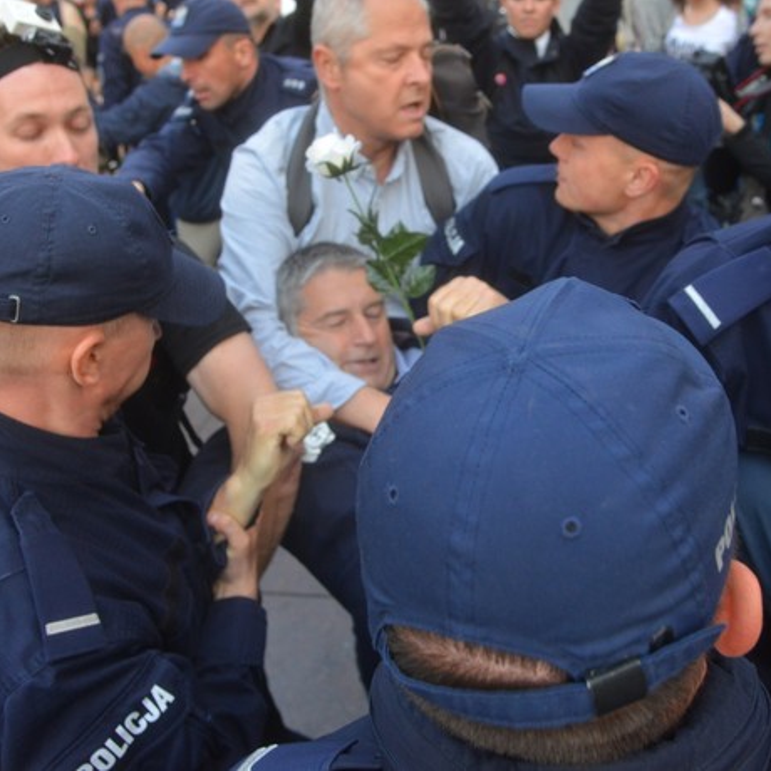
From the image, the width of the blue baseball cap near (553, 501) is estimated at 185 mm.
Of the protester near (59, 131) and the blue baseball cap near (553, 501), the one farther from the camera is the protester.
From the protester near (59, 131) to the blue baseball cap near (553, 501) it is 743 mm.
